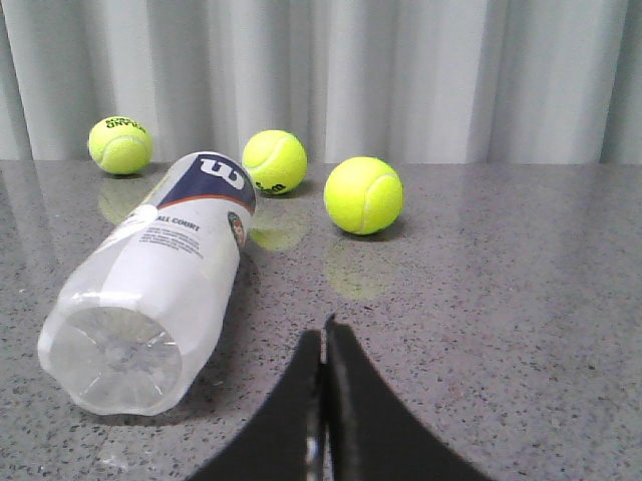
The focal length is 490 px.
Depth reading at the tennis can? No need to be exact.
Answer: 22 centimeters.
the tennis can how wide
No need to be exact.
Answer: 7 centimeters.
